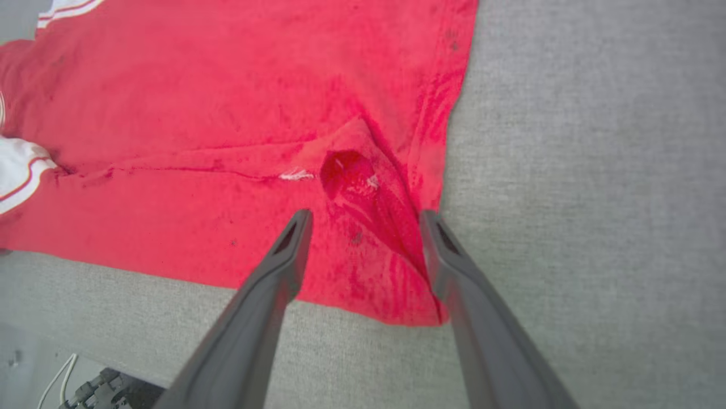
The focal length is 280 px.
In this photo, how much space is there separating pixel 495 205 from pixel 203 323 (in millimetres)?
177

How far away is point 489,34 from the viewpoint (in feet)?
0.498

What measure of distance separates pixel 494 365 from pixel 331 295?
0.331 feet

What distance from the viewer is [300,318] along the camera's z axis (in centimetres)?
15.1

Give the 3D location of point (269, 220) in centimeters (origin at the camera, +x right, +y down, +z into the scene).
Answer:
(-5.2, 1.0, 15.6)

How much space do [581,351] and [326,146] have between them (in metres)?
0.155

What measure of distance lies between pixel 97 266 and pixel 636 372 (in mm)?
315

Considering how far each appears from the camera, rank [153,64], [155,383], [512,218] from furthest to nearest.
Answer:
[153,64], [155,383], [512,218]

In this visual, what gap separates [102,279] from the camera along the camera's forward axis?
187 mm

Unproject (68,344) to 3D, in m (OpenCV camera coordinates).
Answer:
(-0.214, 0.104, 0.190)

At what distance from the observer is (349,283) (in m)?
0.144

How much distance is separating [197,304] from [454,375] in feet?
0.492

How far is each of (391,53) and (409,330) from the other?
0.499 feet

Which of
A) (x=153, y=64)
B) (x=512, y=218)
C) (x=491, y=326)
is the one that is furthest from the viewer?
(x=153, y=64)

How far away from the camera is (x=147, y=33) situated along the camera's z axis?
22.5 cm

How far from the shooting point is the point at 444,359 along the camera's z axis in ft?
0.432

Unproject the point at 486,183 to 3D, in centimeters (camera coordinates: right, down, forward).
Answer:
(6.1, -0.9, 13.7)

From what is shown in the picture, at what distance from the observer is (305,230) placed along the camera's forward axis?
3.76 inches

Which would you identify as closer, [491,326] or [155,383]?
[491,326]

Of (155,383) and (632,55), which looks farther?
(155,383)

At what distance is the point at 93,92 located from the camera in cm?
22.2

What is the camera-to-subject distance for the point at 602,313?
11.9 centimetres
